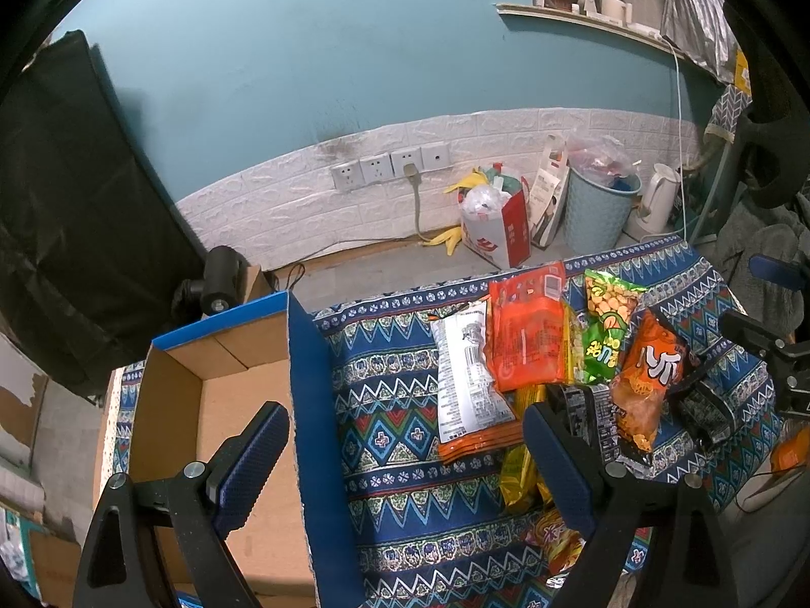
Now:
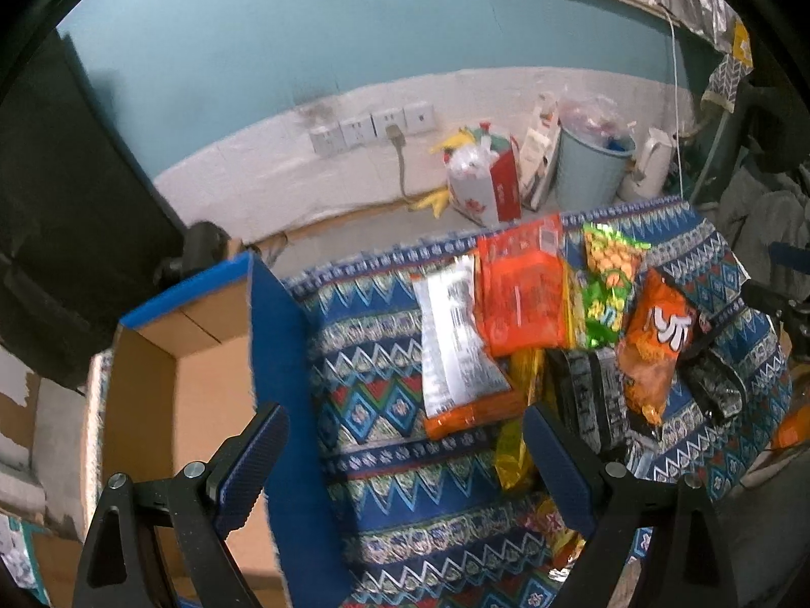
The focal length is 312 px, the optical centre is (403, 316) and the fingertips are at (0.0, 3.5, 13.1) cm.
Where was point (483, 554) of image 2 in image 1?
[487, 565]
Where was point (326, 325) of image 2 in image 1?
[351, 358]
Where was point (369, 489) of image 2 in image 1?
[387, 505]
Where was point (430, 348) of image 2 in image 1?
[445, 382]
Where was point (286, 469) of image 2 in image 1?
[311, 487]
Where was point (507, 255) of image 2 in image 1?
[515, 300]
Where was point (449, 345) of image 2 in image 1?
[462, 380]
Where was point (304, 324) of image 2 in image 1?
[330, 356]
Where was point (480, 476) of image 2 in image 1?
[487, 496]
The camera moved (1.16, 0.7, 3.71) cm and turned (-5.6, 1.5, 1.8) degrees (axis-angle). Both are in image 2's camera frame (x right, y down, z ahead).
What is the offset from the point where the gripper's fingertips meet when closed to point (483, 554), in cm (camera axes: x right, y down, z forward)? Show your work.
In image 1: (487, 565)
Lens distortion: too large to triangulate
Depth by eye ≈ 19.6 cm
Right of the camera ≈ 6.6 cm
Down from the camera ≈ 19.5 cm
Offset = (right, down, depth) - fingertips = (6.6, 19.5, 19.6) - (0.0, 3.5, 13.1) = (6.6, 16.0, 6.5) cm
Between the fingers? no
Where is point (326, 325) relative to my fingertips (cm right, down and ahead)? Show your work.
In image 1: (351, 358)
Lens distortion: small
Corrected for the turn = (351, 358) rotated by (5.6, -1.5, -1.8) degrees = (344, 329)
Disparity in x = 344 - 326 = 18 px
Pixels from centre = 344 - 403 = -59 px
Depth = (focal length * move right - pixels from centre * move ahead) / disparity = (312 * 1.16 - (-59) * 3.71) / 18 = (361.92 - (-218.89)) / 18 = 580.81 / 18 = 32.3 cm
Right of the camera ≈ -8.2 cm
Down from the camera ≈ 1.0 cm
Offset = (right, down, depth) - fingertips = (-8.2, 1.0, 32.3) - (0.0, 3.5, 13.1) = (-8.2, -2.5, 19.2) cm
Between the fingers? no
